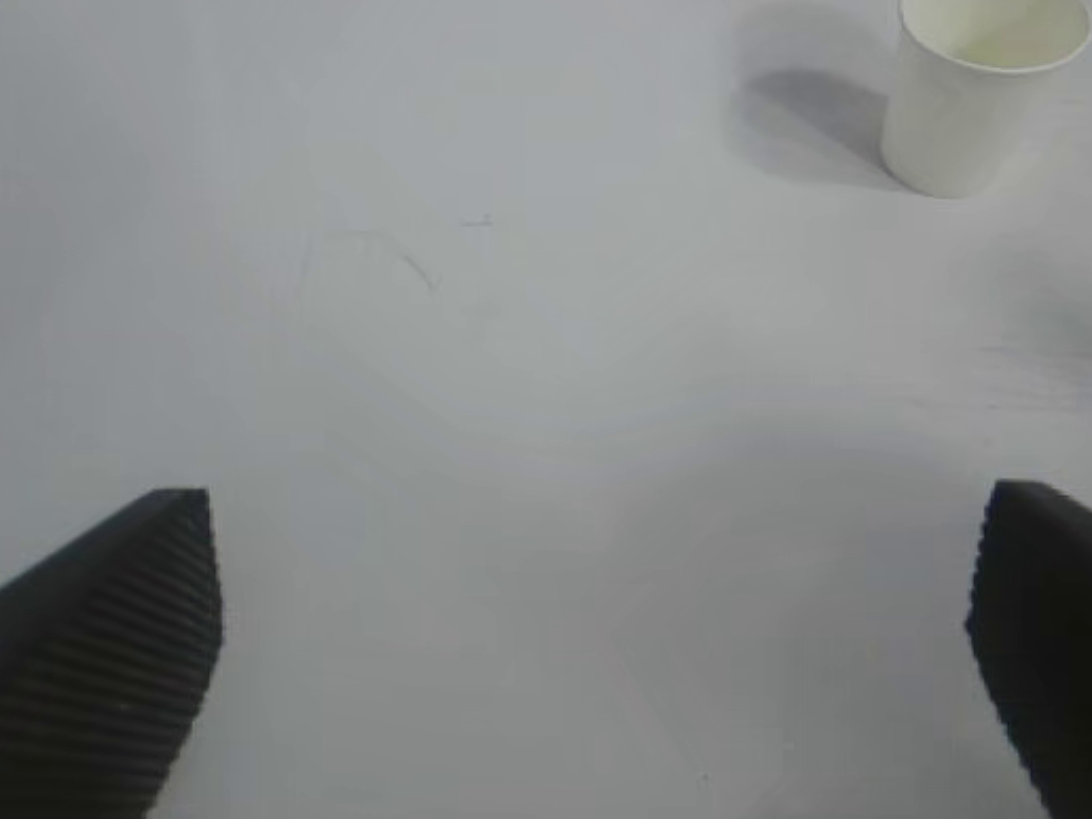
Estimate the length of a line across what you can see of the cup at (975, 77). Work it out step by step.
Real size ≈ 6.3 cm
Edges: (902, 28), (1030, 113)
Size in the image = √((1030 − 902)² + (113 − 28)²) = 154 px
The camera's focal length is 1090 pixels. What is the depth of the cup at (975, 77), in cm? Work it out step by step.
Depth = focal length × real size / size in the image = 1090 × 6.3 / 154 = 44.6 cm
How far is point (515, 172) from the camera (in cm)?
50.0
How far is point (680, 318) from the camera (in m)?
0.450
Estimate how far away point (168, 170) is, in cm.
50.0
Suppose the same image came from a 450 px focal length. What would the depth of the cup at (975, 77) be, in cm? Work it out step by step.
Depth = focal length × real size / size in the image = 450 × 6.3 / 154 = 18.4 cm
